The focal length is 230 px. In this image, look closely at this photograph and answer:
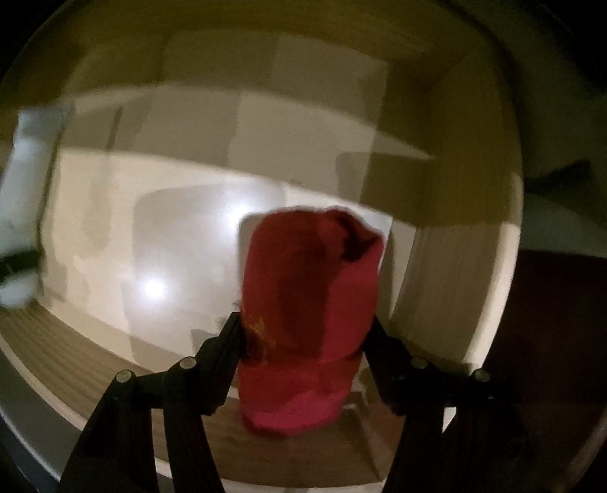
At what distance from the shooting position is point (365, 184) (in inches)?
5.65

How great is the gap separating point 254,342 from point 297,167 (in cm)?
10.4

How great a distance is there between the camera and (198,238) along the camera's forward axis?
13.7cm

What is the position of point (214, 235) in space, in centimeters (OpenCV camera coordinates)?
(-5.4, -1.3, 13.8)

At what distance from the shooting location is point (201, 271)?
0.138 m

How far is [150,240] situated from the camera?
133 millimetres

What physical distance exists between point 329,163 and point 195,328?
14.0 cm

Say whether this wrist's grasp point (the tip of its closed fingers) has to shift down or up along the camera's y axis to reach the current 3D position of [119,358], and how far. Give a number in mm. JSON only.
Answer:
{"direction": "down", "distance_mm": 48}

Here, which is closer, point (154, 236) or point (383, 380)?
point (383, 380)

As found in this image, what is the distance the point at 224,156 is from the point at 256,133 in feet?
0.085

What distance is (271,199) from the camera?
0.139m

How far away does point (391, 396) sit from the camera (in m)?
0.063

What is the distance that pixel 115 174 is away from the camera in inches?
4.97

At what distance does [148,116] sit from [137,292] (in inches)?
5.20

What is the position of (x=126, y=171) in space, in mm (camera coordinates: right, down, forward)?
(-128, -62, 127)

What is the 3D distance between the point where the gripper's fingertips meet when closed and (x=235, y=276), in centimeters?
5.0

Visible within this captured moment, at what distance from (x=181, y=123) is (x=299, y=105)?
84mm

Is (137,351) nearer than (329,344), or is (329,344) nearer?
(329,344)

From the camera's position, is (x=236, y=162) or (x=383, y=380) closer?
(x=383, y=380)

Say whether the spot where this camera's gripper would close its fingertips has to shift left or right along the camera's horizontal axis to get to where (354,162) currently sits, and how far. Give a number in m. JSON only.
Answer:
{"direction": "right", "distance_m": 0.034}

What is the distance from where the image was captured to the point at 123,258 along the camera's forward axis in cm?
13.2

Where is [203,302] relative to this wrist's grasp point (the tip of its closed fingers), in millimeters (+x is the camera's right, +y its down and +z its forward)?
(-64, -7, 11)

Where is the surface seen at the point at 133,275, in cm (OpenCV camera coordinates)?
(-11.8, 1.3, 13.4)

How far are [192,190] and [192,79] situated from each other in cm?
9.5

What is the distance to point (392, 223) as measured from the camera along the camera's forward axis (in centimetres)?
14.7
